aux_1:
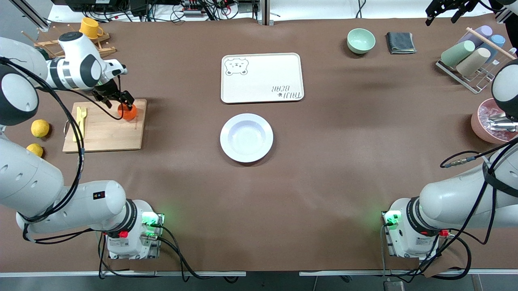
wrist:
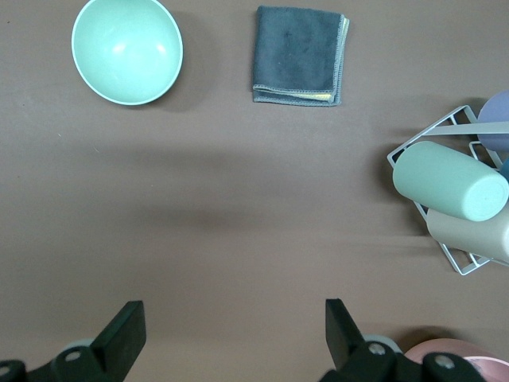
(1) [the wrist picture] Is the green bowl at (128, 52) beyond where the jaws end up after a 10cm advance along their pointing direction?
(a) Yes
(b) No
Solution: (a) Yes
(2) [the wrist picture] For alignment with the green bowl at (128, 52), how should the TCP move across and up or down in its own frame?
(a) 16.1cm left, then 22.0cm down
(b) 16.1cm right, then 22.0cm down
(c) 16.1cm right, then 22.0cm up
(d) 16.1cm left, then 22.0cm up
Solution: (d) 16.1cm left, then 22.0cm up
